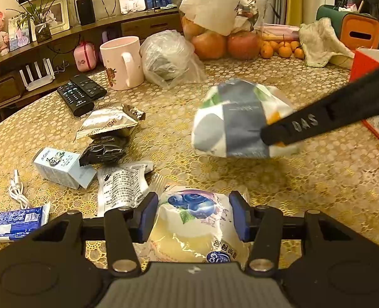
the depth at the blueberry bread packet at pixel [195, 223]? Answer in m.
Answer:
The depth is 0.128m.
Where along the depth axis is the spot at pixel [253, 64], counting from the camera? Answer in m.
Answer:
Depth: 0.500m.
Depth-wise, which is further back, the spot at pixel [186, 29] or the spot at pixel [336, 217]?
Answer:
That would be the spot at pixel [186, 29].
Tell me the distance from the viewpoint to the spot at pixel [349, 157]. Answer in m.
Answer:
The spot at pixel [349, 157] sits about 0.257m away.
